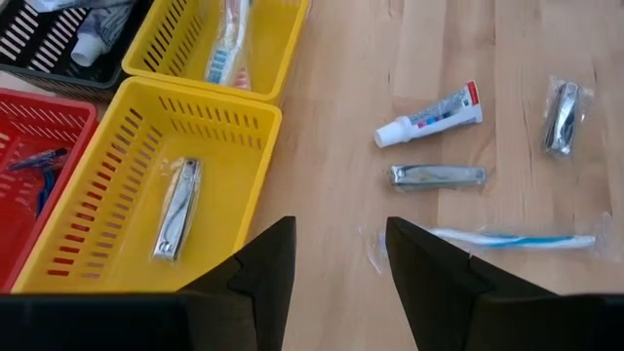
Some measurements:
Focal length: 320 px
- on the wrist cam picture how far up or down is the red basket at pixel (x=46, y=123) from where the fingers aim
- 1.5cm up
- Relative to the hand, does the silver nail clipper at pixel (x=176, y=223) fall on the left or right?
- left
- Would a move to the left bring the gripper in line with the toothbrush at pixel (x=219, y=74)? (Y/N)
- Y
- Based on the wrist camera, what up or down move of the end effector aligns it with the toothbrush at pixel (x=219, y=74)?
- 4.8cm up
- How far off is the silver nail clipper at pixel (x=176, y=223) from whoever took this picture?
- 22.6cm
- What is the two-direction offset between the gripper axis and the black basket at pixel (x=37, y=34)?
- 24.0cm to the left; 7.9cm up
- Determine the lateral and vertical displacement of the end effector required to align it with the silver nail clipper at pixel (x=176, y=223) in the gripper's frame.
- 10.9cm to the left; 5.2cm down
